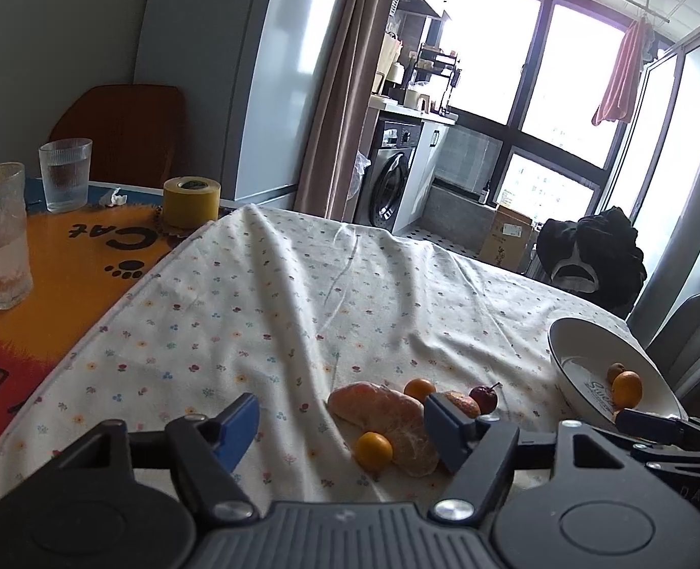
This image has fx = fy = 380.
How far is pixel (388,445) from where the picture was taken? 224 millimeters
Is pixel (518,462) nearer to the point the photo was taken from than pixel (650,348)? Yes
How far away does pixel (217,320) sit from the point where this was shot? 314 millimeters
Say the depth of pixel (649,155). 1477 millimeters
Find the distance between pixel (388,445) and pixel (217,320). 181 millimeters
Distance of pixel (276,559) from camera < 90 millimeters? Yes
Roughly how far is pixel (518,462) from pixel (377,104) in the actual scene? 1635 millimeters
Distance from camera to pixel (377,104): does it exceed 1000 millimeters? Yes
